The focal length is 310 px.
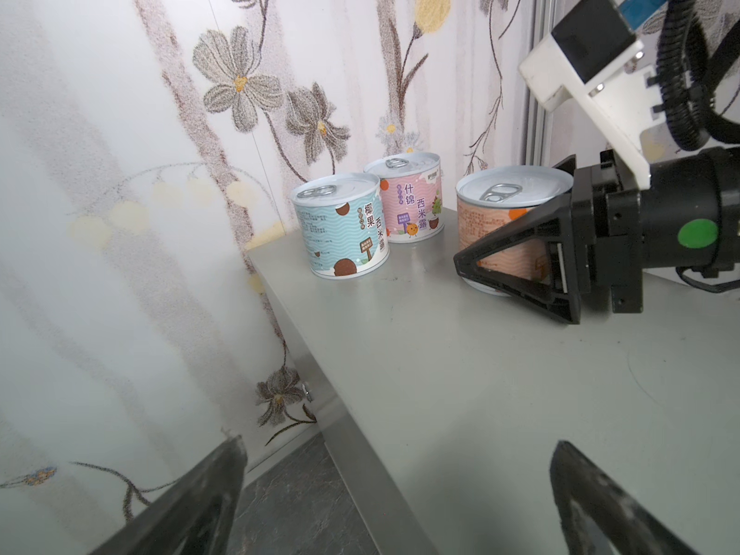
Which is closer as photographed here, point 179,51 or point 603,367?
point 603,367

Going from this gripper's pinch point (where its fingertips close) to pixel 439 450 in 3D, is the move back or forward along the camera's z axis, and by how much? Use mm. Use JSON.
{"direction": "forward", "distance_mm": 36}

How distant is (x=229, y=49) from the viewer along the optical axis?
368 millimetres

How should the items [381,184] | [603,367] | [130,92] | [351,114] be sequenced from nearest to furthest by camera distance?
1. [603,367]
2. [381,184]
3. [130,92]
4. [351,114]

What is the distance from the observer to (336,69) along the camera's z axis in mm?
439

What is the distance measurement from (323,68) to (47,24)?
0.26 m

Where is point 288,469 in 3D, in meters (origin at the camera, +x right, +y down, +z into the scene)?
(-0.128, 0.288, 0.514)

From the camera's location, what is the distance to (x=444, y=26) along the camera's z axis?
1.657ft

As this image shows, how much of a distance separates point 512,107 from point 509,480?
73.7 cm

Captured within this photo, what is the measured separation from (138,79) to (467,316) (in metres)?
0.39

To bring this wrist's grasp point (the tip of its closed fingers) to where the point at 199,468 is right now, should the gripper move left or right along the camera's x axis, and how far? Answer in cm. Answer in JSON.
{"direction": "left", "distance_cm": 5.0}

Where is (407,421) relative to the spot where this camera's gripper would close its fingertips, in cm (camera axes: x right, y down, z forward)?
(1.1, 1.3, 5.1)

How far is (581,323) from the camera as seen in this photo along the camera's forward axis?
0.563 feet

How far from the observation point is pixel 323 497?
46.7 cm

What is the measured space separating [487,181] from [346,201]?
0.10m

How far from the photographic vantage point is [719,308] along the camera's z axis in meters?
0.16

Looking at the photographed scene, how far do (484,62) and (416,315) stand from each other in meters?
0.58

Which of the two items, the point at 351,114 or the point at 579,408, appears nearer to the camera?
the point at 579,408

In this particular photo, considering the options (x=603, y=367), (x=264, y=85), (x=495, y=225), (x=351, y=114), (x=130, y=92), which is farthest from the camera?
(x=351, y=114)

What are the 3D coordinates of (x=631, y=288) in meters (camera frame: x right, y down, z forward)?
(0.137, 0.005, 0.151)

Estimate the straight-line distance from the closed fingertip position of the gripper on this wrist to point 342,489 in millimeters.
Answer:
452

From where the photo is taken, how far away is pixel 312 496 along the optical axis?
472 mm

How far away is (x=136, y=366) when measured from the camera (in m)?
0.42

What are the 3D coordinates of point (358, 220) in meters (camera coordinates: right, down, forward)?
(-0.007, -0.042, 0.241)

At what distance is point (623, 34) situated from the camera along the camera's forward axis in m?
0.13

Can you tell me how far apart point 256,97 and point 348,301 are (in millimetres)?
306
